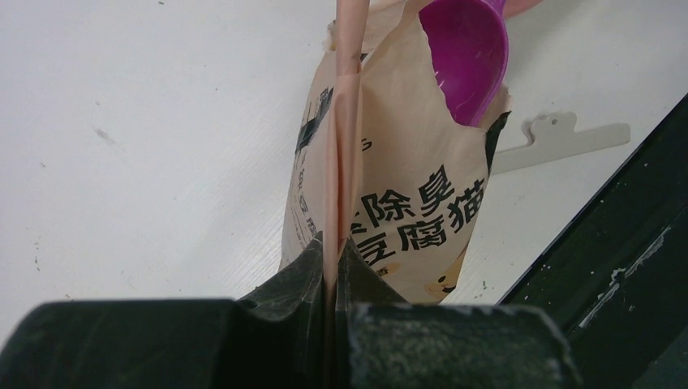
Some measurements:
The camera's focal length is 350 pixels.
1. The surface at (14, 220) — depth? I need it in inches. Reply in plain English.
Around 15.0 inches.
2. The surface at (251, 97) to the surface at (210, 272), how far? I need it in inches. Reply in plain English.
Close to 7.5 inches.
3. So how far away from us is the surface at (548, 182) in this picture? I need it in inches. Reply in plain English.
Estimated at 14.0 inches.
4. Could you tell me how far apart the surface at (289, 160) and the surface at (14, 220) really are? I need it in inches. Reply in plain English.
Roughly 12.2 inches in a straight line.
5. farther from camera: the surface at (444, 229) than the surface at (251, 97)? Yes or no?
no
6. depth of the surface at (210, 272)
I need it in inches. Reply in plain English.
Roughly 14.3 inches from the viewpoint.
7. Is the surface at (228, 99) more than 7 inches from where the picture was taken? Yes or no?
yes
